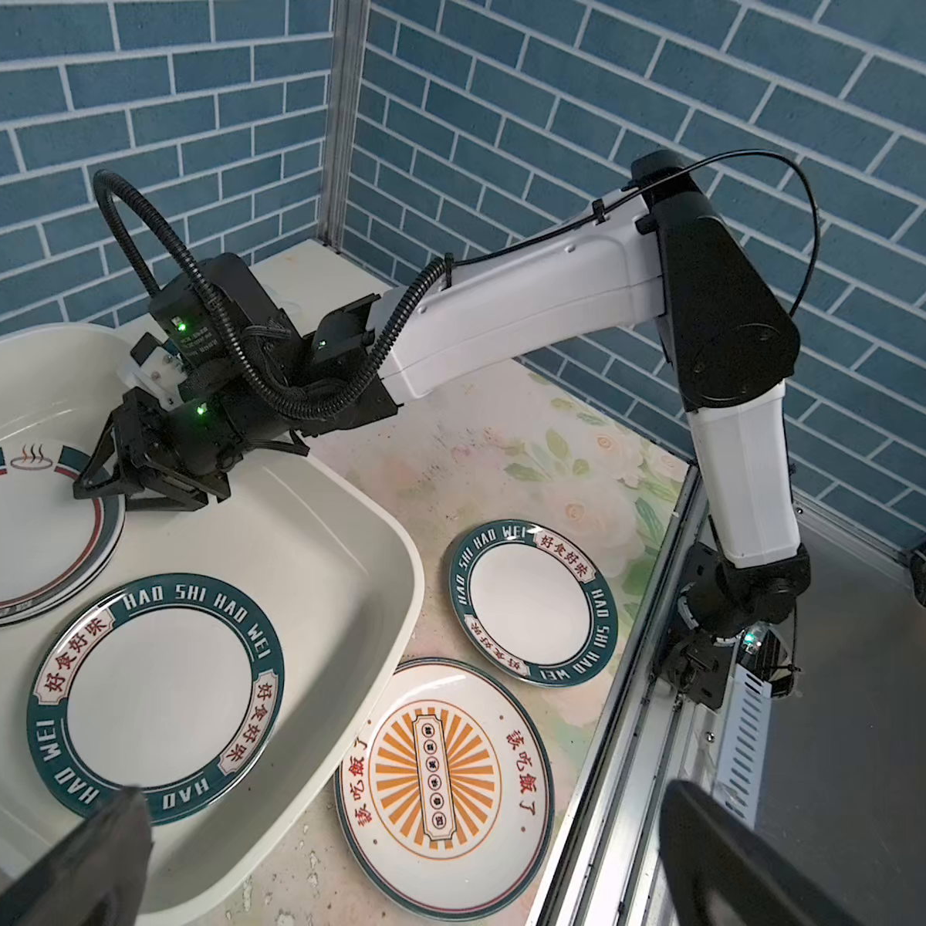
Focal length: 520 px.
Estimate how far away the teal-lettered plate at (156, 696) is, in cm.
40.1
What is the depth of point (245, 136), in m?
0.69
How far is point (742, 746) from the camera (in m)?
0.51
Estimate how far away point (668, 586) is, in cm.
59.8
